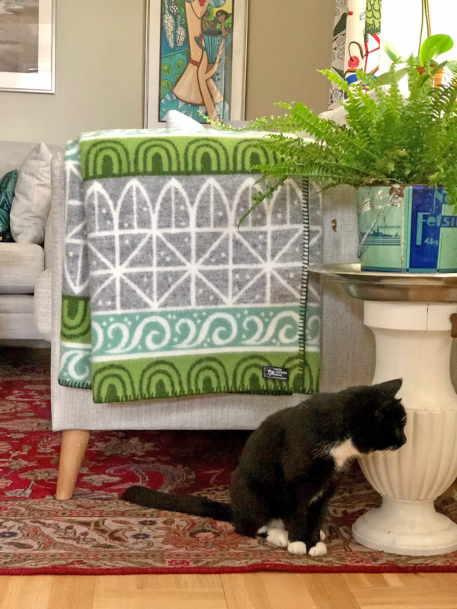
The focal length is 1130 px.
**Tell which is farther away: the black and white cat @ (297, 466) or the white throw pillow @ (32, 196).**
The white throw pillow.

